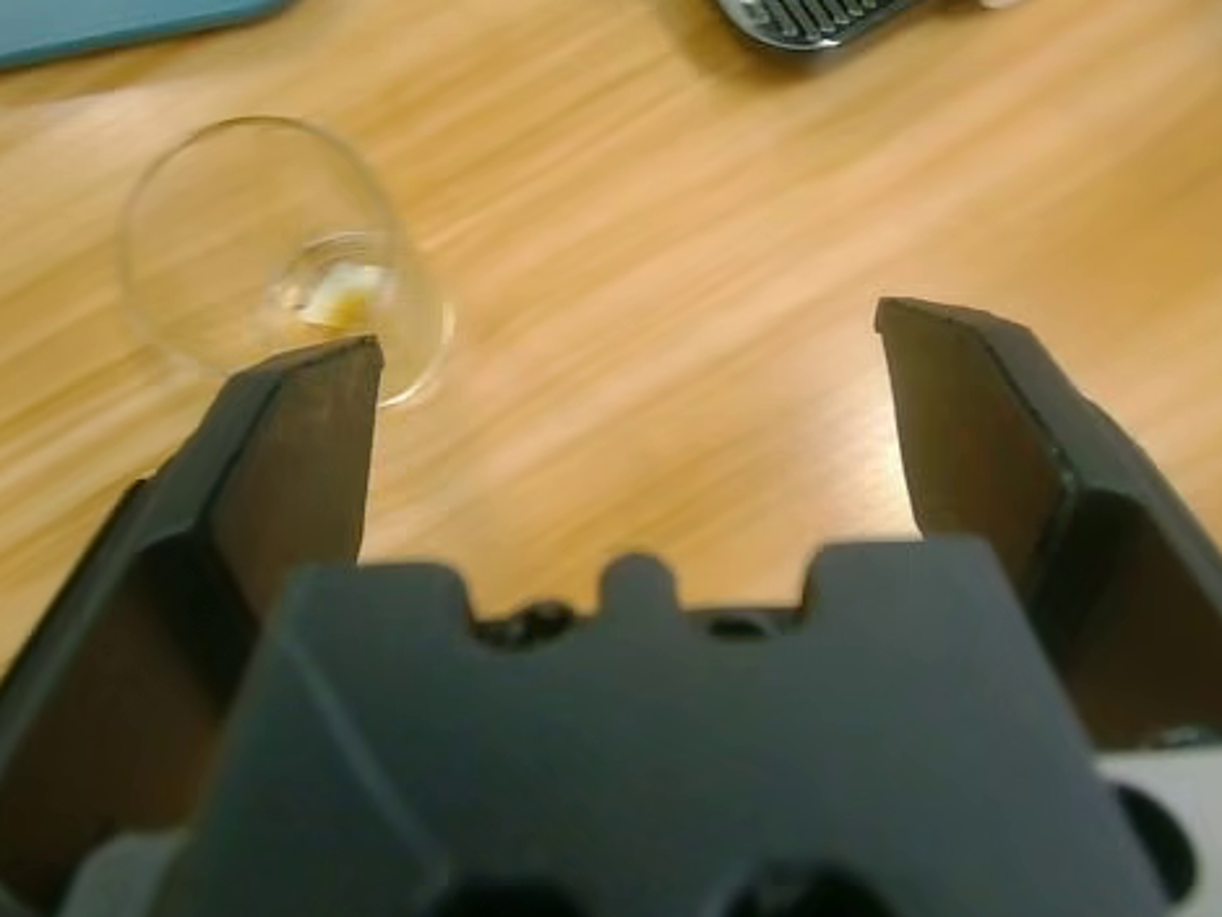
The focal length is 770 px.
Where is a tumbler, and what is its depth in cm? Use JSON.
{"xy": [282, 261], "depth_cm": 28.5}
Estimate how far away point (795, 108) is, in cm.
29.7
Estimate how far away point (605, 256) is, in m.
0.287
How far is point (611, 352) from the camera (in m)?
0.282
